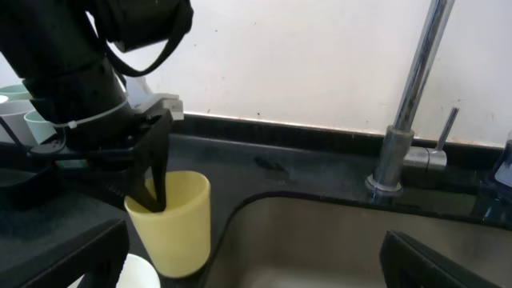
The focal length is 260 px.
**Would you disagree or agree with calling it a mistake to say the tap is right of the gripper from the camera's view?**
disagree

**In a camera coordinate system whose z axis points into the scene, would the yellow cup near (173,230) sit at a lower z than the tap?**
yes

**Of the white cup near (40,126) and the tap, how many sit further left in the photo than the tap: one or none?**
one

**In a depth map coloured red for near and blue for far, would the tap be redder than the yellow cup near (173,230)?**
no

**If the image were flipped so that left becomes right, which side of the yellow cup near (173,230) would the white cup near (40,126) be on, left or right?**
right

